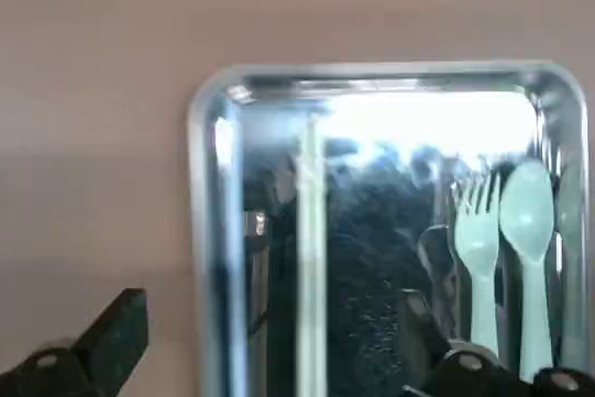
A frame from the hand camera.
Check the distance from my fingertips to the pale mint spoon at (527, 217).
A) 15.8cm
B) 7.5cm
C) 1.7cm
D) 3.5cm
A
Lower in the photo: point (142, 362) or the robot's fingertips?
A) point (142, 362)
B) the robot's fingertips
A
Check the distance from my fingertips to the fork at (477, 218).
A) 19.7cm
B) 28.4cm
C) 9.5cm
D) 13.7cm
D
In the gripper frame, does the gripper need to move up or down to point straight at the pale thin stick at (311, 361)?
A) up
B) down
B
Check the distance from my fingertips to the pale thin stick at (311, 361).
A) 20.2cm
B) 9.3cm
B
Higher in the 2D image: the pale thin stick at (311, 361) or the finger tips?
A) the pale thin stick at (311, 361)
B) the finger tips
B
